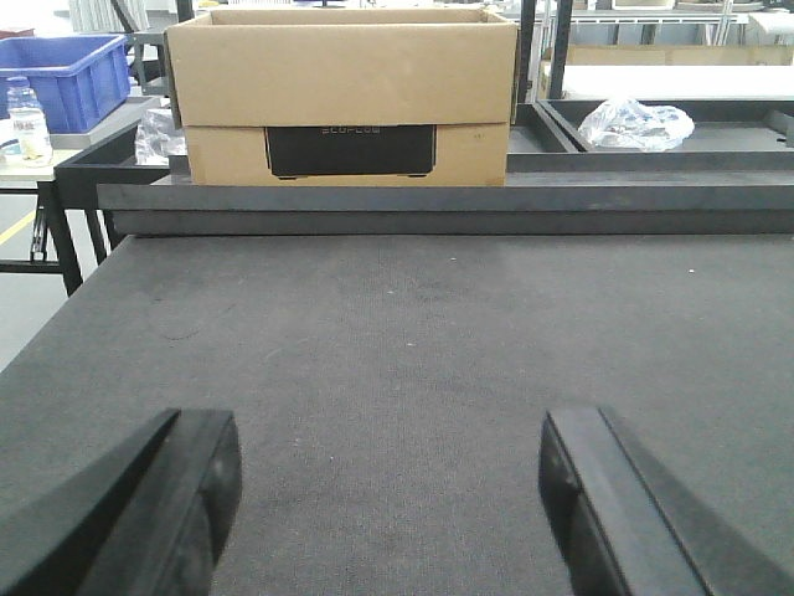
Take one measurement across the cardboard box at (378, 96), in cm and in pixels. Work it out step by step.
Physical size ≈ 46.8 cm
Edge pixels: (171, 96), (511, 96)
Size in pixels = 511 - 171 = 340 px
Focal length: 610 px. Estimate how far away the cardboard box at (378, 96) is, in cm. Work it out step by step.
Depth = focal length * physical size / size in pixels = 610 * 46.8 / 340 = 84.0 cm
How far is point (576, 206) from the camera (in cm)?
90.1
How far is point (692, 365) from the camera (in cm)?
63.9
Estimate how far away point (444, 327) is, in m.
0.706
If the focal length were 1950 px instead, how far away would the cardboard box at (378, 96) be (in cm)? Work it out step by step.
Depth = focal length * physical size / size in pixels = 1950 * 46.8 / 340 = 268.4 cm
